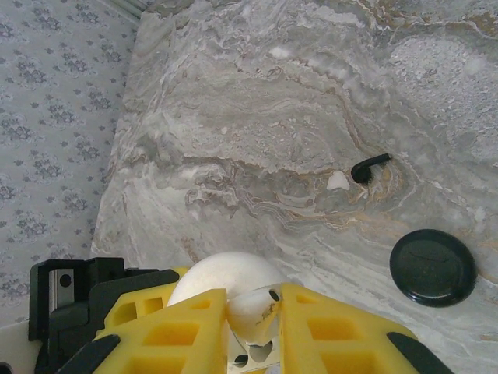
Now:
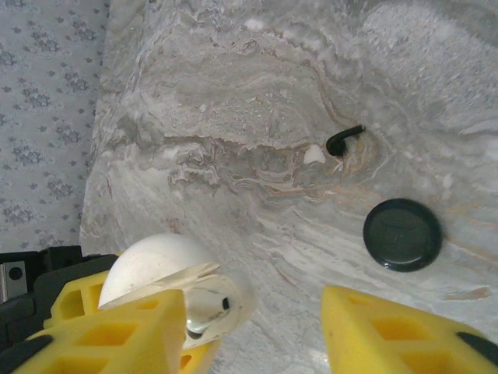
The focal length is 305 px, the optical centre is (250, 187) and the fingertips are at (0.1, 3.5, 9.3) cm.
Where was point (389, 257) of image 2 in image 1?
[417, 290]
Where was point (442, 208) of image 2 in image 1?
[474, 241]
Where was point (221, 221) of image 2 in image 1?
[238, 244]
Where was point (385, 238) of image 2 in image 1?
[413, 269]
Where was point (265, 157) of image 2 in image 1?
[287, 181]
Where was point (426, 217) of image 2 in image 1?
[457, 250]
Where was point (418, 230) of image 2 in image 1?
[449, 263]
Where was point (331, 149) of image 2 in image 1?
[356, 176]
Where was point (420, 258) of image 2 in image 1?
[452, 293]
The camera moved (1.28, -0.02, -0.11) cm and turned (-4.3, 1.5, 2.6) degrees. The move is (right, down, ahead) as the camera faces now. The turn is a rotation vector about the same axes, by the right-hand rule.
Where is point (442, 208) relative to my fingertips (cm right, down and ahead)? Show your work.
Match in image 1: (474, 241)
Lens distortion: small
Corrected for the turn = (474, 241) rotated by (4.3, -1.5, -2.6) degrees = (462, 207)
Disparity in x = 462 − 442 = 20 px
Pixels from centre = 462 − 250 = 212 px
Depth = (focal length × move right − pixels from centre × move ahead) ÷ disparity = (305 × 1.28 − 212 × (-0.11)) ÷ 20 = (390.4 − (-23.32)) ÷ 20 = 413.72 ÷ 20 = 20.7 cm
Right of the camera = (x − centre x) × depth ÷ focal length = (442 − 250) × 20.7 ÷ 305 = 13.0 cm
Down from the camera = (y − centre y) × depth ÷ focal length = (208 − 187) × 20.7 ÷ 305 = 1.4 cm
Offset = (right, down, depth) − fingertips = (13.0, 1.4, 20.7) − (0.1, 3.5, 9.3) = (12.9, -2.1, 11.4) cm
Between the fingers? no
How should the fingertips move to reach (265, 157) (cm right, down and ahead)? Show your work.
Match in image 1: (287, 181)
Lens distortion: small
Corrected for the turn = (287, 181) rotated by (4.3, -1.5, -2.6) degrees = (278, 157)
Disparity in x = 278 − 265 = 13 px
Pixels from centre = 278 − 250 = 28 px
Depth = (focal length × move right − pixels from centre × move ahead) ÷ disparity = (305 × 1.28 − 28 × (-0.11)) ÷ 13 = (390.4 − (-3.08)) ÷ 13 = 393.48 ÷ 13 = 30.3 cm
Right of the camera = (x − centre x) × depth ÷ focal length = (265 − 250) × 30.3 ÷ 305 = 1.5 cm
Down from the camera = (y − centre y) × depth ÷ focal length = (157 − 187) × 30.3 ÷ 305 = -3.0 cm
Offset = (right, down, depth) − fingertips = (1.5, -3.0, 30.3) − (0.1, 3.5, 9.3) = (1.4, -6.5, 21.0) cm
Between the fingers? no
